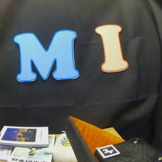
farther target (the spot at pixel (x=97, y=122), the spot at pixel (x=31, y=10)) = spot at pixel (x=97, y=122)
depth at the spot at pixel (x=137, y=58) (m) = 0.79
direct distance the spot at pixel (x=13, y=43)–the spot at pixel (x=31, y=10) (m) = 0.26
